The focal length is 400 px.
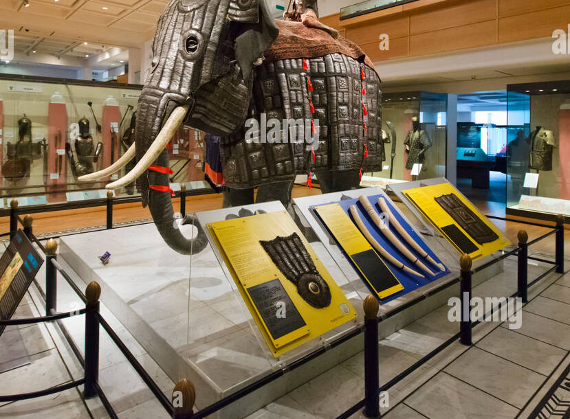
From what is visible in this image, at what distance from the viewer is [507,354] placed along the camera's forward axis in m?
2.25

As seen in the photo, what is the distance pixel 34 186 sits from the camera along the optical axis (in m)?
6.11

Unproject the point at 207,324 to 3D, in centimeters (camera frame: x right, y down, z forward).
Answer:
(-39, 57, 212)

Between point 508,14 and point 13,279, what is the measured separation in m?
6.32

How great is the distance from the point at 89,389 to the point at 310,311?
38.7 inches

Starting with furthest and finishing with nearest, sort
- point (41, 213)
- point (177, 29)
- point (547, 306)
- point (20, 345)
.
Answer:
1. point (41, 213)
2. point (547, 306)
3. point (20, 345)
4. point (177, 29)

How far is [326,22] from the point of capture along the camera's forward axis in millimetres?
7666

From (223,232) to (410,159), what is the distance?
21.6 feet

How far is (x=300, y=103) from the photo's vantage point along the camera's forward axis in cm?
230

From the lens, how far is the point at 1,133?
5597 mm

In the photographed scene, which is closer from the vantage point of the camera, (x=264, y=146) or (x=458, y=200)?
(x=264, y=146)

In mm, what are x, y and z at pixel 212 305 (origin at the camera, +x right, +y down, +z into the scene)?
(-407, 524, 2329)

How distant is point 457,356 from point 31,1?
11.0 meters

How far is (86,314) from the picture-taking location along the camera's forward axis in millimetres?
1603

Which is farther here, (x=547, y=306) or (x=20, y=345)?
(x=547, y=306)

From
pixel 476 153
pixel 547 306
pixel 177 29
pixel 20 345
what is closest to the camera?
pixel 177 29

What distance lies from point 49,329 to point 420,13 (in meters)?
6.51

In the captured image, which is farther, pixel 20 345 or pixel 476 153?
pixel 476 153

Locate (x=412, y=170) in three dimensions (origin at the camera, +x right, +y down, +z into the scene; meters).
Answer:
(2.45, -0.77, 7.74)

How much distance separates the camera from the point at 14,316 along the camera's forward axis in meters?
2.59

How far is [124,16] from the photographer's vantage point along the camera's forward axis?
9.89 meters

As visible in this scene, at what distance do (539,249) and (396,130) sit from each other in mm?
4044

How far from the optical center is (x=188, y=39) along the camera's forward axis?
6.17 feet
